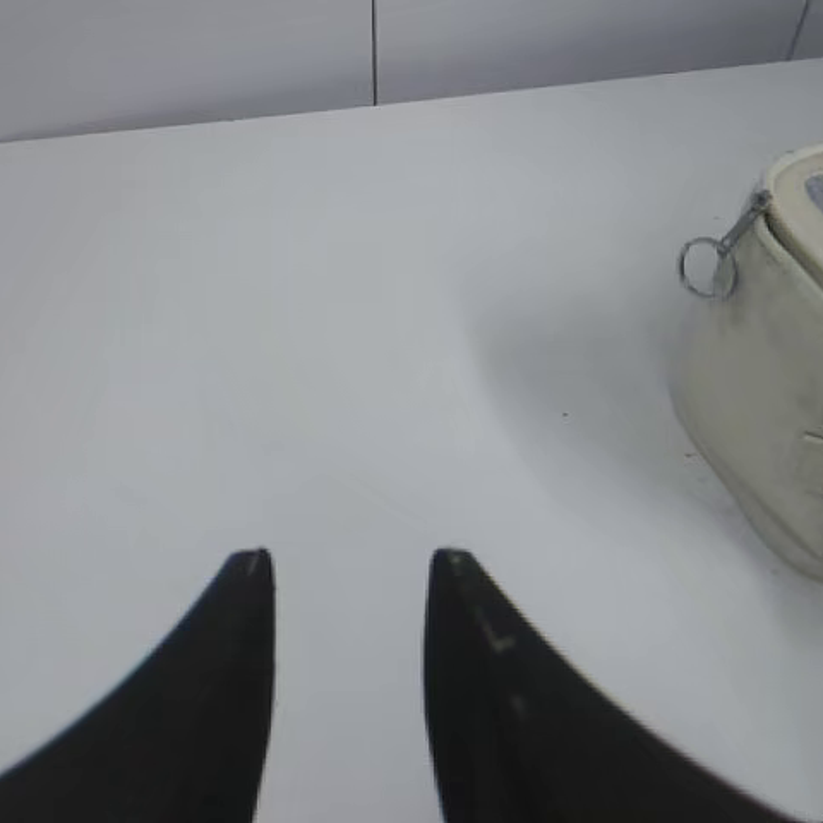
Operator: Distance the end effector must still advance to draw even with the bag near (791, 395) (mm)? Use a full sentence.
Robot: The approach depth from the fingertips to the bag near (791, 395) is about 227 mm.
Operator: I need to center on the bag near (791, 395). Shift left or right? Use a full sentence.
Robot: Horizontally, the bag near (791, 395) is offset from the gripper to the right.
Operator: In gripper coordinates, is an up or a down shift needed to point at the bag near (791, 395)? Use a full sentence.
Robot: To aim directly at the bag near (791, 395), the end effector must shift, in its own frame, down.
